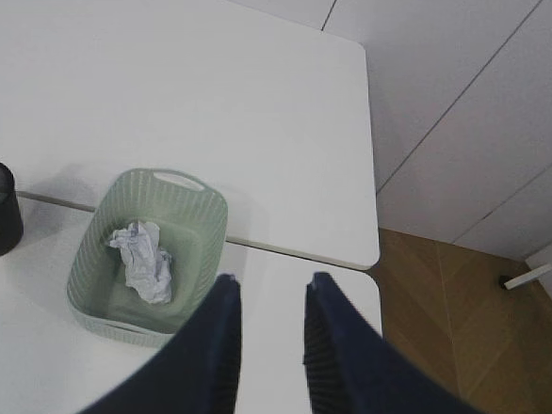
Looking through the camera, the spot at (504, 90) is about 112 centimetres away.
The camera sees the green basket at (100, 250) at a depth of 58 centimetres.
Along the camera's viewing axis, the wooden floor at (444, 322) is 153 centimetres out.
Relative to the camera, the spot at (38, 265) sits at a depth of 59 centimetres.
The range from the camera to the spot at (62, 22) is 84 centimetres.
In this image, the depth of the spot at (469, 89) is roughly 113 centimetres.
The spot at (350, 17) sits 100 centimetres from the camera.
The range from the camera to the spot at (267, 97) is 88 centimetres.
